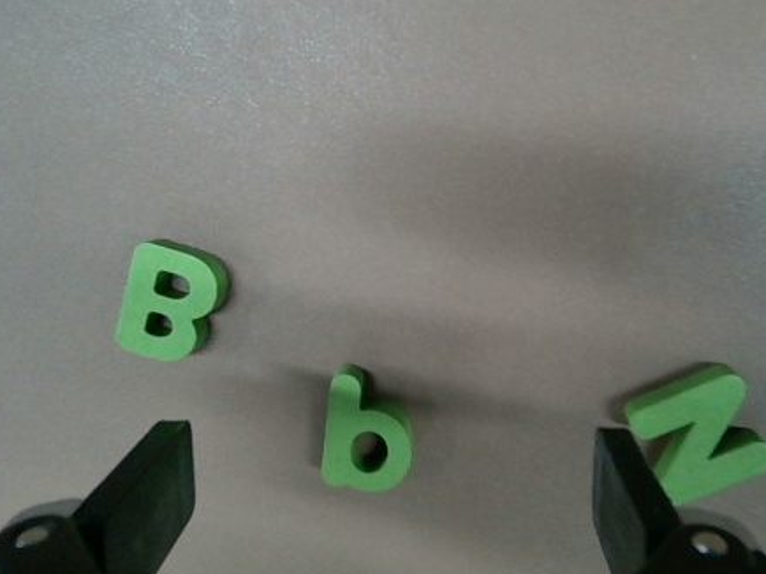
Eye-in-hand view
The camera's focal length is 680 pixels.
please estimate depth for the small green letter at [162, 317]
The depth is 7.6 in.
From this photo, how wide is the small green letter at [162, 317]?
Approximately 1.0 in.
